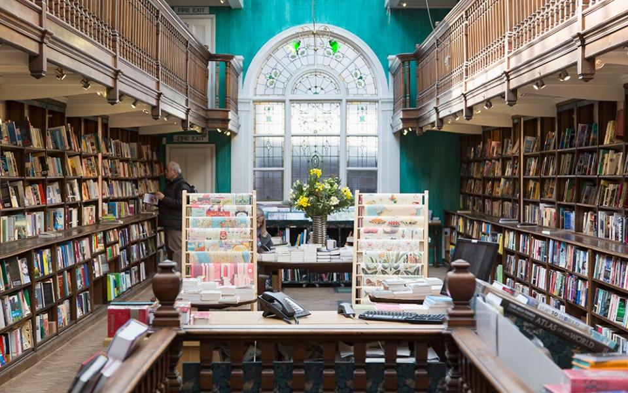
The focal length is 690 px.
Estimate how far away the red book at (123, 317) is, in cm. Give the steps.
Opposite edges: (107, 320), (149, 320)
Physical size parallel to the image plane ≈ 22.1 cm
Size in the image = 149 - 107 = 42 px
Distance from the camera = focal length × physical size / size in the image = 690 × 22.1 / 42 = 363.1 cm
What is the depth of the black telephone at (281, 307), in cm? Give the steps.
Opposite edges: (258, 300), (310, 313)
Physical size parallel to the image plane ≈ 34.6 cm
Size in the image = √((310 - 258)² + (313 - 300)²) = 54 px
Distance from the camera = focal length × physical size / size in the image = 690 × 34.6 / 54 = 442.1 cm
